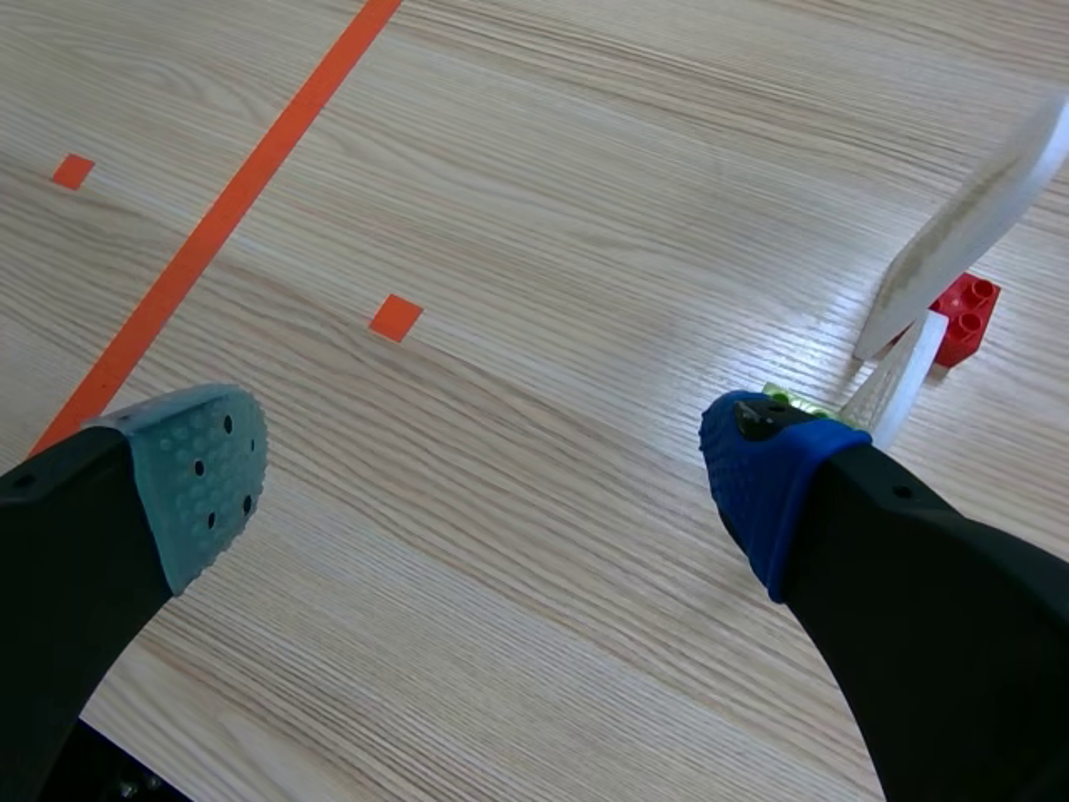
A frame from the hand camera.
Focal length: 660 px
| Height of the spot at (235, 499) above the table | 173 mm |
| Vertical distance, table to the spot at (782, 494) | 175 mm |
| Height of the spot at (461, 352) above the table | 0 mm |
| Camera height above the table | 276 mm |
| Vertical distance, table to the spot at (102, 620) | 195 mm |
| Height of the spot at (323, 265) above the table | 0 mm |
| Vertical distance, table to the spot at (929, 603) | 195 mm |
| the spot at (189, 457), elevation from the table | 188 mm |
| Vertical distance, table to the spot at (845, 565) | 182 mm |
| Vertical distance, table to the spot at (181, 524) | 185 mm |
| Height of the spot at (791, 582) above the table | 166 mm |
